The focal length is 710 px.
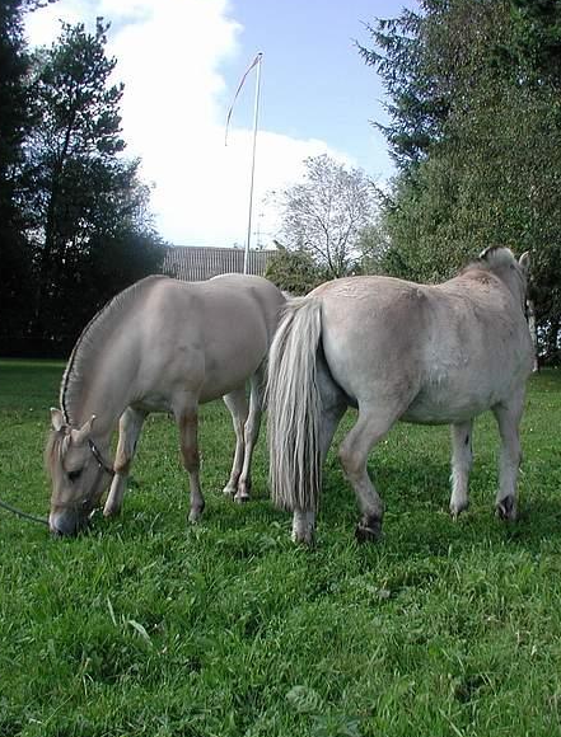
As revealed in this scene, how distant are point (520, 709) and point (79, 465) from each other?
3358 mm

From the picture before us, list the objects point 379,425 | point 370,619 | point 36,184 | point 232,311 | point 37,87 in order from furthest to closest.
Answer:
point 36,184 → point 37,87 → point 232,311 → point 379,425 → point 370,619

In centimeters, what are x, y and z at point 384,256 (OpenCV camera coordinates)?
(453, -489, 3108)

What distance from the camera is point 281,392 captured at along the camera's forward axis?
14.8 feet

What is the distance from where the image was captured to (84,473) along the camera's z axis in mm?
5002

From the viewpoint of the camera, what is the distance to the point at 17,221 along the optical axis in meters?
31.9

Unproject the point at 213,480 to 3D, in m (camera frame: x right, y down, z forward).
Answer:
(-0.67, 1.13, 7.14)

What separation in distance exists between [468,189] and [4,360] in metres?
21.8

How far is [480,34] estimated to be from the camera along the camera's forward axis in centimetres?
2417

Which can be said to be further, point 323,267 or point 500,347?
point 323,267

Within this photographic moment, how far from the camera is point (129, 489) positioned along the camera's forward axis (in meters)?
6.49

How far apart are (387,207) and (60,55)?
17622 mm

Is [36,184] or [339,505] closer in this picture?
[339,505]

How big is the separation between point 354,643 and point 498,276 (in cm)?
366

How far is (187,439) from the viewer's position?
5.61 metres

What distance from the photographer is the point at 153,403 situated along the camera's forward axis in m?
5.68

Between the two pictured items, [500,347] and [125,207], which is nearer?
[500,347]

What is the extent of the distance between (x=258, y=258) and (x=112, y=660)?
4890 cm

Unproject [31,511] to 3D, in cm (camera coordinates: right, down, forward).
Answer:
(-200, 115, 572)

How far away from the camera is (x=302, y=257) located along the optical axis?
38.7 metres

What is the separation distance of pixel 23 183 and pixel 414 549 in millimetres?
33727

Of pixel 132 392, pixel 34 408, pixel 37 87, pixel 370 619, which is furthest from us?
pixel 37 87

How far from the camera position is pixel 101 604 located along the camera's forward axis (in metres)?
3.47
